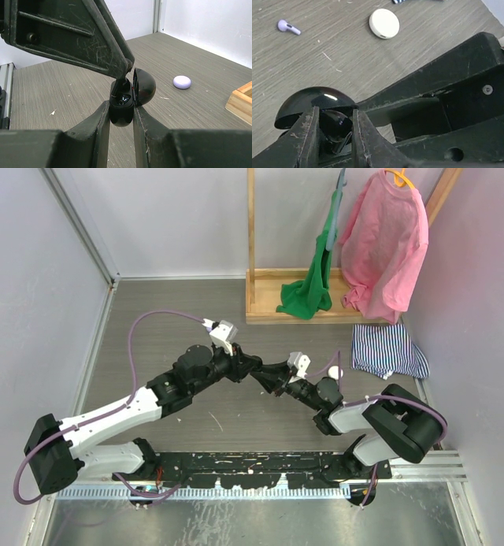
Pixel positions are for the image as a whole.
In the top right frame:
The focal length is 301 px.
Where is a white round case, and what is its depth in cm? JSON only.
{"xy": [384, 24], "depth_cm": 46.5}
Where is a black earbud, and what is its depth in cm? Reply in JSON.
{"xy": [337, 129], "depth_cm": 15.5}
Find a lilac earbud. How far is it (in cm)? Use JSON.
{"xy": [288, 27], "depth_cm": 40.4}
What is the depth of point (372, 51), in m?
0.453
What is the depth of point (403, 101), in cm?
17.7
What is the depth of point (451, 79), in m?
0.171
